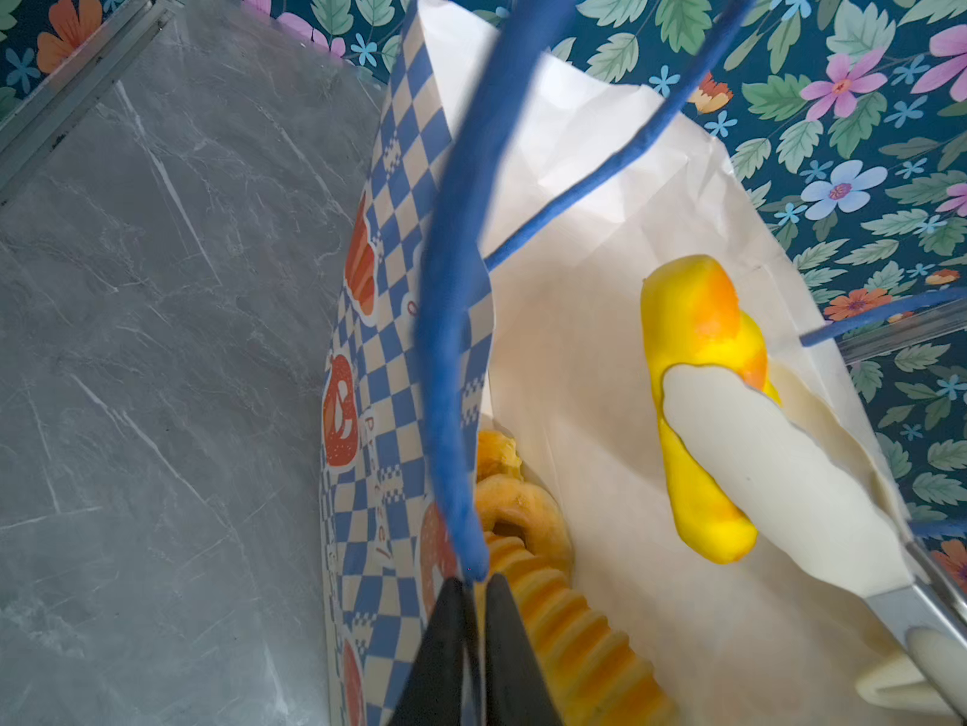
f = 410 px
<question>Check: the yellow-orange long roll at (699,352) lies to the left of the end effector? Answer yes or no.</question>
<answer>No.</answer>
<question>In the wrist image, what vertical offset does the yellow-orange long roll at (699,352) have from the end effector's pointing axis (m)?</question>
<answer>Up by 0.027 m.</answer>
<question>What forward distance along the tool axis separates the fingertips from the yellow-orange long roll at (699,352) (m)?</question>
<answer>Around 0.070 m.</answer>
